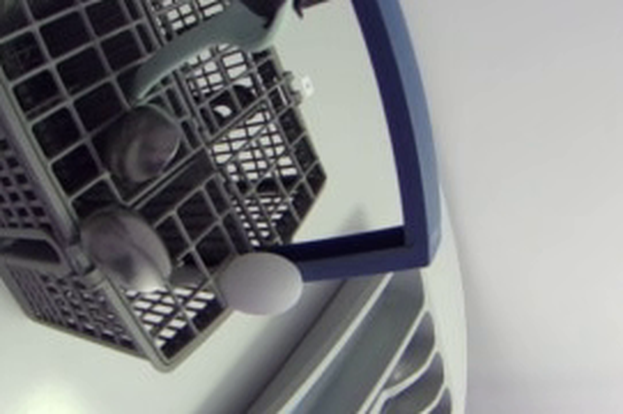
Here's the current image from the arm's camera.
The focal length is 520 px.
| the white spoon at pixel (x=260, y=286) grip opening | 1.0 inches |
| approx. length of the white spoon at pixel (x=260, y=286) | 1.5 inches |
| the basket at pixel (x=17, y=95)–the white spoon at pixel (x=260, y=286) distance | 4.7 inches |
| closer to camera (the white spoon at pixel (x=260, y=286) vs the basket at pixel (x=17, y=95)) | the basket |
